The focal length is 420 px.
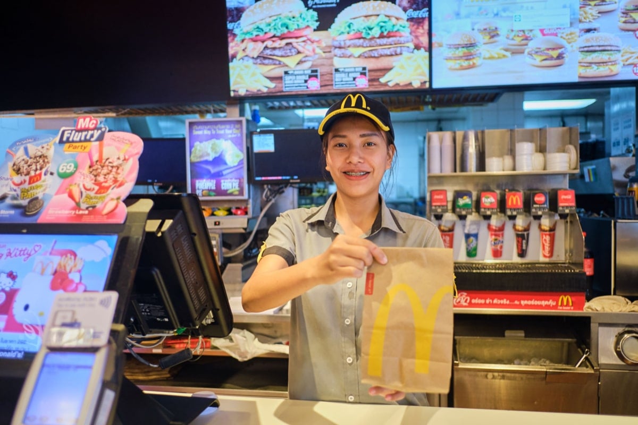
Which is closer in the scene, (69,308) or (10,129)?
(69,308)

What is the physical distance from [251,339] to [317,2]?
97.0 inches

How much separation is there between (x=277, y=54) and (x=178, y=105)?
968mm

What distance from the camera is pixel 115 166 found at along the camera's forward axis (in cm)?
77

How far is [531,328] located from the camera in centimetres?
282

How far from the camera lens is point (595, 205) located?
15.7ft

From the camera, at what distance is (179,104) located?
3408 millimetres

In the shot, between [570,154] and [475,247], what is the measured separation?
0.88 metres

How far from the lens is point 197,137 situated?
3271mm

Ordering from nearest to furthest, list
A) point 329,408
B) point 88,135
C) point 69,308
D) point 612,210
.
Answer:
point 69,308 < point 88,135 < point 329,408 < point 612,210

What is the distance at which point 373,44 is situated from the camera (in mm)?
3057

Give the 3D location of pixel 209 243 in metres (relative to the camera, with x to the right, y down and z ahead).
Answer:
(-0.26, 0.07, 1.00)

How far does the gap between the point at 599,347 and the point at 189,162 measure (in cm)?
306

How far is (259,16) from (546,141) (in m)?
2.28

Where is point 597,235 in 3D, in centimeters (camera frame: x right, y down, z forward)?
(192, 16, 287)

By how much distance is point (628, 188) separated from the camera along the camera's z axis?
2.98 meters

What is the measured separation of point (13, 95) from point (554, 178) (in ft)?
14.5

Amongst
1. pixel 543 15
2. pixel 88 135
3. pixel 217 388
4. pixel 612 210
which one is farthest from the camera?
pixel 612 210

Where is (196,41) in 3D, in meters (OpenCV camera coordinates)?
(-0.96, -1.34, 3.27)

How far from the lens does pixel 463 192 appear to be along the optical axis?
2.86 m

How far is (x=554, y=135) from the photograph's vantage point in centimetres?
287

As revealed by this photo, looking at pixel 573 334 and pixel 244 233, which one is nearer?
pixel 573 334

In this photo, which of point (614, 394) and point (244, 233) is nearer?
point (614, 394)
